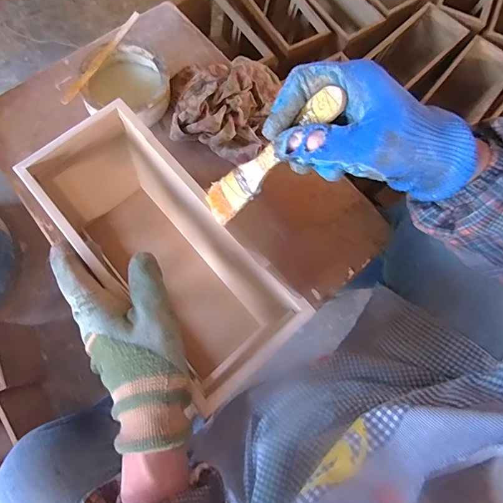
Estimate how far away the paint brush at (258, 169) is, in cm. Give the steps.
Opposite edges: (211, 213), (341, 88)
Real size across the view ≈ 14.5 cm
Size in pixels = √((341 − 211)² + (213 − 88)²) = 180 px
Focal length ≈ 380 px
Depth = focal length × real size / size in pixels = 380 × 14.5 / 180 = 30.6 cm
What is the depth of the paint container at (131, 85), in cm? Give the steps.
Opposite edges: (81, 93), (170, 92)
Real size across the view ≈ 13.8 cm
Size in pixels = √((170 − 81)² + (93 − 92)²) = 89 px
Depth = focal length × real size / size in pixels = 380 × 13.8 / 89 = 58.9 cm
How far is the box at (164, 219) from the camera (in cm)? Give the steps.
Opposite edges: (74, 126), (263, 365)
Real size across the view ≈ 35.1 cm
Size in pixels = √((263 − 74)² + (365 − 126)²) = 305 px
Depth = focal length × real size / size in pixels = 380 × 35.1 / 305 = 43.7 cm
